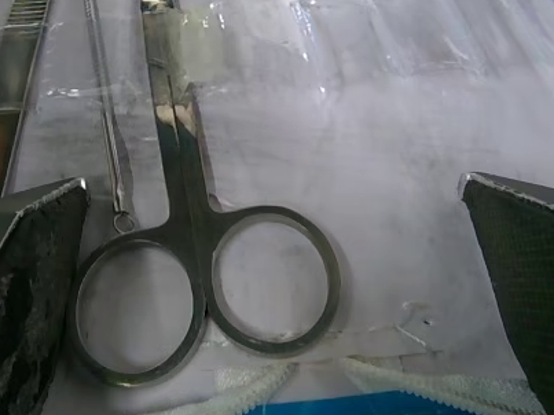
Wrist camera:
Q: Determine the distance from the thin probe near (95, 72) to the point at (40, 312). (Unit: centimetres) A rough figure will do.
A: roughly 6 centimetres
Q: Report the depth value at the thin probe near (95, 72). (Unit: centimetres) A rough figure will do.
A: roughly 12 centimetres
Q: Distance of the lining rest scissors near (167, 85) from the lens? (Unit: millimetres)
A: roughly 117 millimetres
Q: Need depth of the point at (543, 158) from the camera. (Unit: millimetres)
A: roughly 114 millimetres
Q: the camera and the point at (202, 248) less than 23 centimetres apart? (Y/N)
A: Y
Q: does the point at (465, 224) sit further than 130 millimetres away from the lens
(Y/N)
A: N
